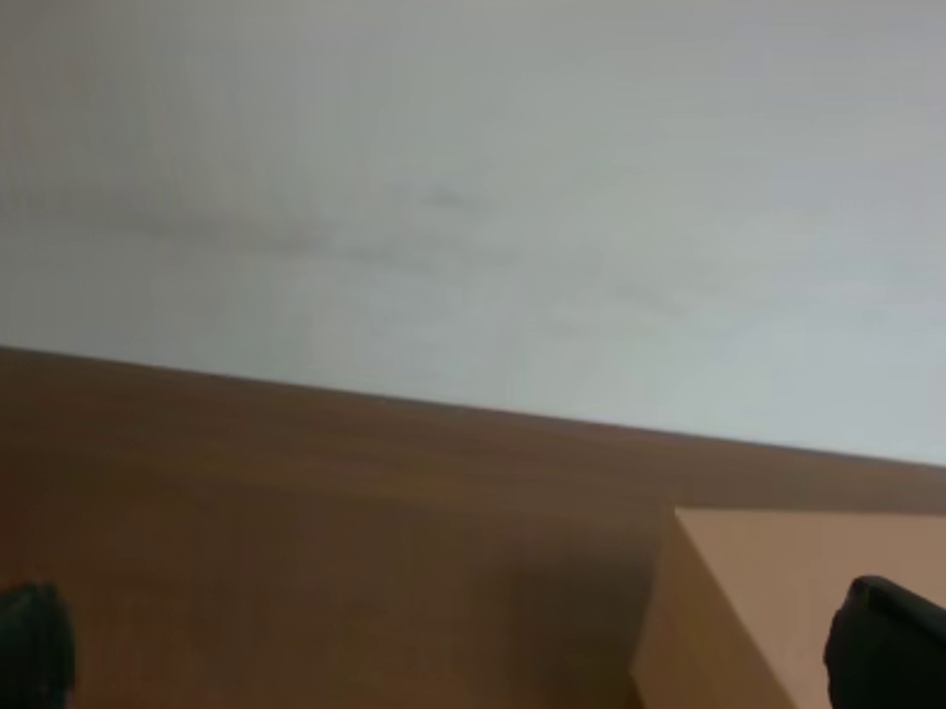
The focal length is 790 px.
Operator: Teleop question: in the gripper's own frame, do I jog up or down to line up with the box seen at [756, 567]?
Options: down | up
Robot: down
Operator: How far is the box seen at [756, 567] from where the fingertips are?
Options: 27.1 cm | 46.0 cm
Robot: 27.1 cm
